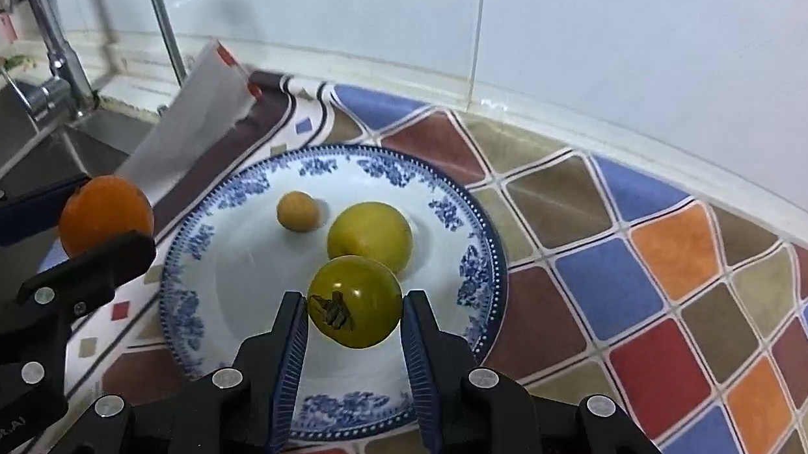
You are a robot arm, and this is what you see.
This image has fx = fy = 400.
Operator: Turn the picture a quarter turn clockwise: would the yellow-green fruit at (x=369, y=237) be above or below the orange at (x=106, y=215)?
Robot: below
Operator: For the orange at (x=106, y=215) to be kept by the crop, which half of the frame should be trimmed off, right or left?
Robot: right
Operator: If a sensor reports each object's distance from the lens in meters, which reading would be higher, the green tomato at (x=356, y=310) or the small round orange-yellow fruit at (x=298, y=211)?
Robot: the small round orange-yellow fruit
